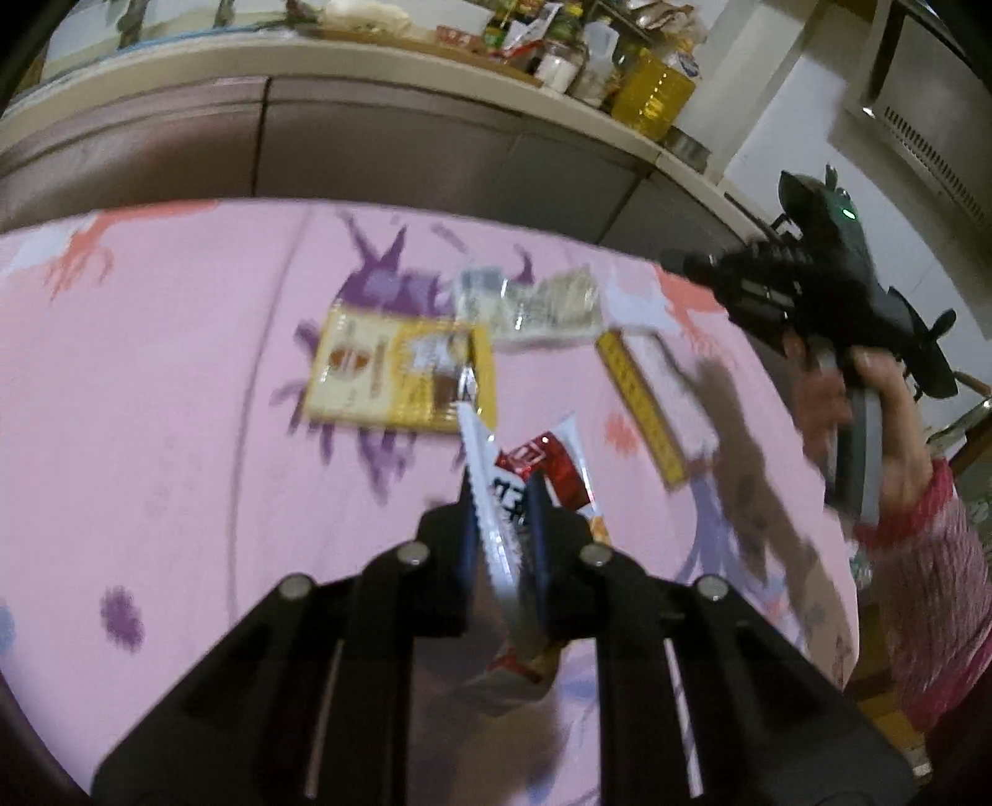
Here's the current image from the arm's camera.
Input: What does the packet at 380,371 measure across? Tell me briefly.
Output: Close to 9.6 centimeters.
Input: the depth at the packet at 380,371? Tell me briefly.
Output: Close to 18.9 centimeters.
